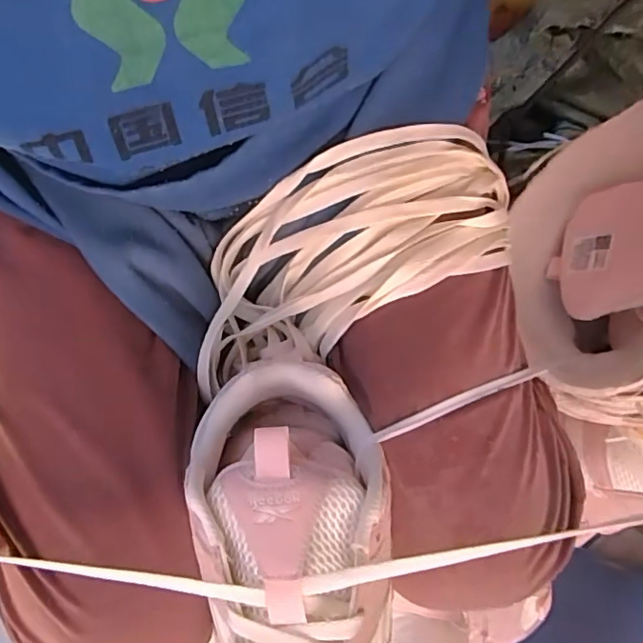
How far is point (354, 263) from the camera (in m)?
0.29
